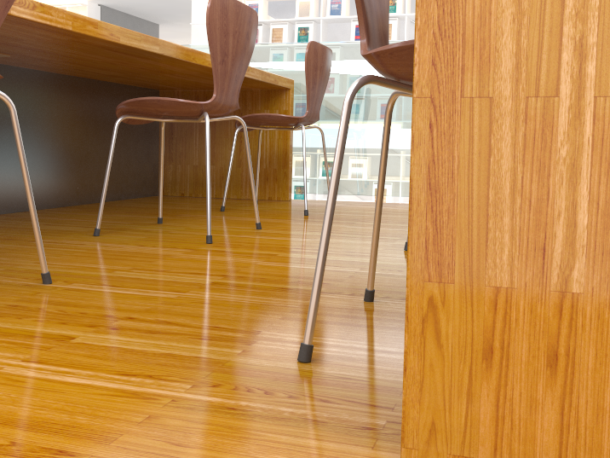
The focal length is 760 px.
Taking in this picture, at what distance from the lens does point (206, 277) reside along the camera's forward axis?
1544 mm

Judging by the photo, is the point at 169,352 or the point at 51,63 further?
the point at 51,63

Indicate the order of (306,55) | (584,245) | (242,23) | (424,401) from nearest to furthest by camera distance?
(584,245) → (424,401) → (242,23) → (306,55)

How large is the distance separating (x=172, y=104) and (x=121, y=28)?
27cm

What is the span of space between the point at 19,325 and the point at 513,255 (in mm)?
771

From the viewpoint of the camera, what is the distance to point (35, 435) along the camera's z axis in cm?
69

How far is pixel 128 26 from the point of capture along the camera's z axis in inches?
463

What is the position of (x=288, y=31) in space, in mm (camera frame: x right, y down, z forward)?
(-219, -2606, 9894)

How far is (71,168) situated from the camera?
10.4ft

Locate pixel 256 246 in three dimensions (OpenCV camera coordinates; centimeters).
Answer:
(-13, 5, 205)

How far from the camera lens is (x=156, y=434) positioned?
2.31ft

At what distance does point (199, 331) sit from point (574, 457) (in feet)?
1.99

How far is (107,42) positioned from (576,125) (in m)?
1.75

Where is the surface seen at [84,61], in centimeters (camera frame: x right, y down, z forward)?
(-78, -59, 260)

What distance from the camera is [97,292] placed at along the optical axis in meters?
1.35

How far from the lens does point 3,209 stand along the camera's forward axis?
277 cm

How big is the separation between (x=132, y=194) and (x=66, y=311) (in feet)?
8.44

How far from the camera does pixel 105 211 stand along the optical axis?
2.96m

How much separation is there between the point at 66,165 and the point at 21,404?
2.52 metres

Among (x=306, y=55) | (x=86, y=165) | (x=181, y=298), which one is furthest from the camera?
(x=86, y=165)

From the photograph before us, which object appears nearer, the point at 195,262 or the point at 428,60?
the point at 428,60

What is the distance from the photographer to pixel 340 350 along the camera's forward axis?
1.02 metres
